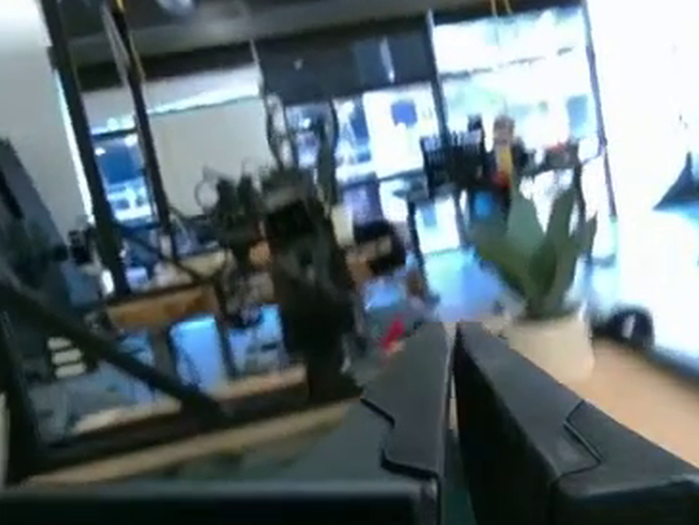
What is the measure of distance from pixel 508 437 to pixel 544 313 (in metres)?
0.778

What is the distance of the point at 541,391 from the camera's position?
7.6cm

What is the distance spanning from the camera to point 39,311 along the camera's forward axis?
36.91 inches

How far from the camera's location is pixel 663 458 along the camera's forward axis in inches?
2.37

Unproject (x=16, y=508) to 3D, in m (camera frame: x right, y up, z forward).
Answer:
(-0.018, -0.013, 0.035)

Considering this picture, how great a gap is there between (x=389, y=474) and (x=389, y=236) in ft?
2.028

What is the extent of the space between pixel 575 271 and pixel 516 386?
80.2 centimetres

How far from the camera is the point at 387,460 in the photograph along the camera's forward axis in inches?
2.38

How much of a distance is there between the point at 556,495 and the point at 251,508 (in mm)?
36

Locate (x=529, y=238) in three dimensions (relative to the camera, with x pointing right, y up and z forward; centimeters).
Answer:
(23.9, 3.2, 79.6)

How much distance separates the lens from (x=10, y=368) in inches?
36.56

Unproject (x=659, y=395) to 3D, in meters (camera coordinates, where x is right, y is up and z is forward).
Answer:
(0.353, -0.152, 0.672)

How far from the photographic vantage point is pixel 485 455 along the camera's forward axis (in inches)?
3.25

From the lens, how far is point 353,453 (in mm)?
63

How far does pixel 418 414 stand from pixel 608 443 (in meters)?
0.021

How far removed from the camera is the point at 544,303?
80.3cm

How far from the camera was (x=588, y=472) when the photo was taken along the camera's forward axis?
0.058 metres
